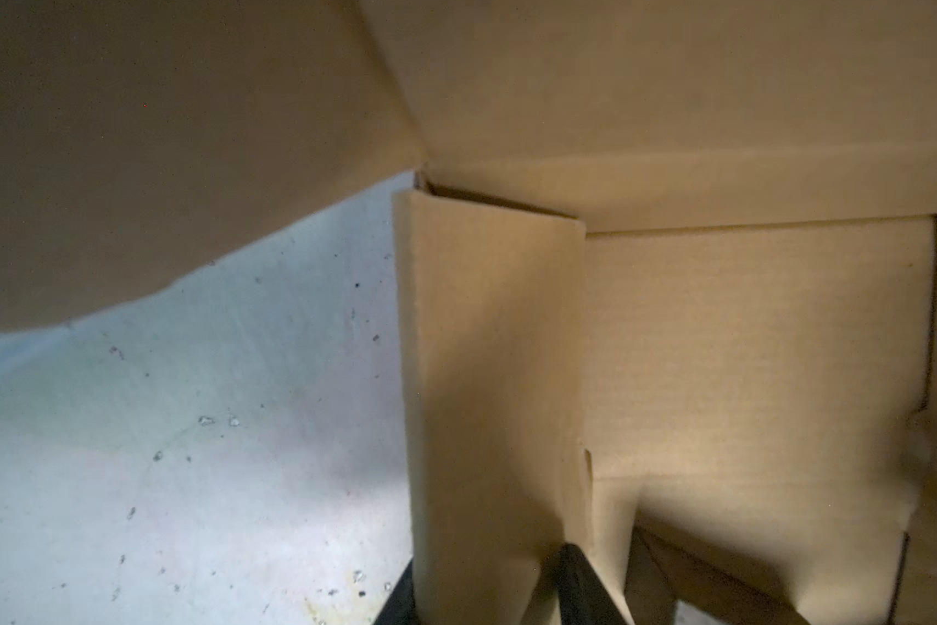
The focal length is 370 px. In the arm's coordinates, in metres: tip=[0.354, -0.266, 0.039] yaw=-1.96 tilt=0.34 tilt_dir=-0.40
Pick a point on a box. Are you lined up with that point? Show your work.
Box: pixel (708, 286)
Spot straight below the gripper: (491, 563)
Error right in the image ~ 0.065 m
Error up in the image ~ 0.066 m
Image right, in the arm's axes = (cos(yaw), sin(yaw)) = (cos(-1.96), sin(-1.96)) = (-0.379, -0.925)
Image up, in the arm's axes = (-sin(yaw), cos(yaw)) = (0.925, -0.379)
Move = error right * image right + error up * image up = 0.065 * (-0.379, -0.925) + 0.066 * (0.925, -0.379) = (0.036, -0.085) m
Target = tip + move = (0.354, -0.266) + (0.036, -0.085) = (0.390, -0.351) m
Distance to move = sqrt(0.036**2 + (-0.085)**2) = 0.092 m
Lined up (within 0.02 m)? 0.092 >= 0.02, so no
